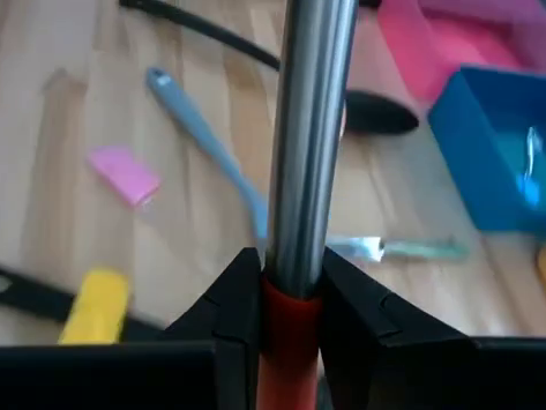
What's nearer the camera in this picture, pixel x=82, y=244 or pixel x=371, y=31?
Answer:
Pixel x=82, y=244
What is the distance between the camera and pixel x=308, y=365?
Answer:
~3.5 in
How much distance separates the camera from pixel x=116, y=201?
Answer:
~11.6 in
